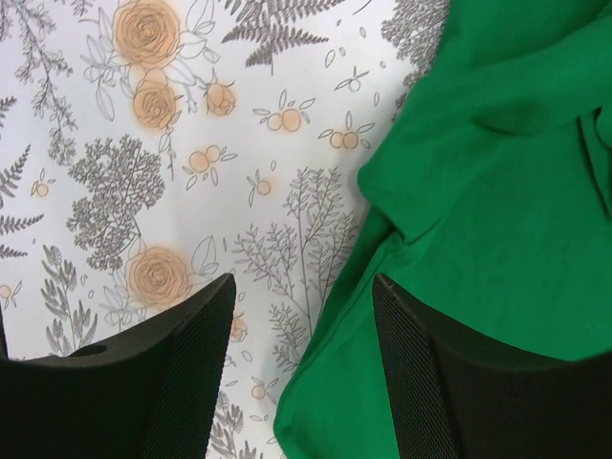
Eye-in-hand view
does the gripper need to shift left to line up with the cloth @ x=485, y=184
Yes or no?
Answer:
no
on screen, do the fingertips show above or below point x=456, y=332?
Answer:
The fingertips appear above point x=456, y=332 in the frame.
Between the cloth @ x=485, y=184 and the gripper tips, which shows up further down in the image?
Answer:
In the image, the gripper tips appear further down.
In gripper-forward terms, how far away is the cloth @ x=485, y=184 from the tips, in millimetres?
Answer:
The cloth @ x=485, y=184 is 80 mm ahead.
